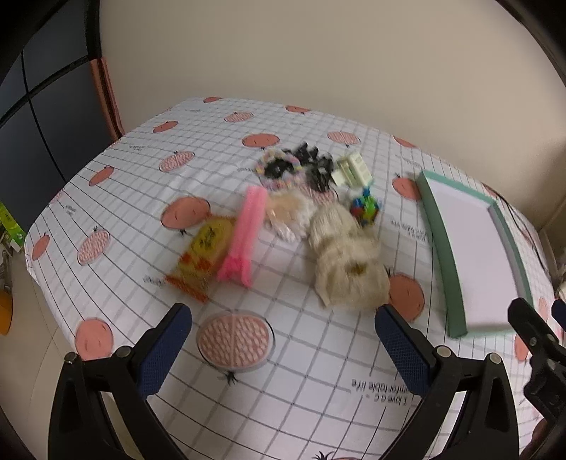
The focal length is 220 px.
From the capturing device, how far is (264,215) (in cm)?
22.6

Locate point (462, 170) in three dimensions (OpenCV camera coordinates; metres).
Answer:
(0.470, -0.190, 0.396)

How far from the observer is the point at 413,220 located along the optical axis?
0.917ft

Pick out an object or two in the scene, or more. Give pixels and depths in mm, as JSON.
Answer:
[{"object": "desk", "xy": [318, 353], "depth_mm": 178}, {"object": "toys", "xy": [300, 215], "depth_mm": 234}]

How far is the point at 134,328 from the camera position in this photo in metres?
0.178

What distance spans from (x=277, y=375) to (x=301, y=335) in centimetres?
4.4

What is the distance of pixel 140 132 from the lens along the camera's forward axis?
443 millimetres

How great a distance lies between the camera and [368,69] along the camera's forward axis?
0.384 m

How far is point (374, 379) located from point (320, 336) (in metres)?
0.070

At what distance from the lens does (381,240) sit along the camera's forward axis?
0.255 m

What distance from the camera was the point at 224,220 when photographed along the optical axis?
0.759 ft

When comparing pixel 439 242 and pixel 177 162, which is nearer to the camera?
pixel 439 242

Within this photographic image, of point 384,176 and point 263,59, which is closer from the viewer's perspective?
point 384,176

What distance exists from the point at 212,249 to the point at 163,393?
153 millimetres

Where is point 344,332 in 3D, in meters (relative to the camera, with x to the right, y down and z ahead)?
(0.060, 0.085, 0.190)

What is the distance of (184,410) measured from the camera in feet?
0.453

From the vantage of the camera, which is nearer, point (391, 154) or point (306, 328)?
point (306, 328)

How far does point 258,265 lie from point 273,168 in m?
0.146
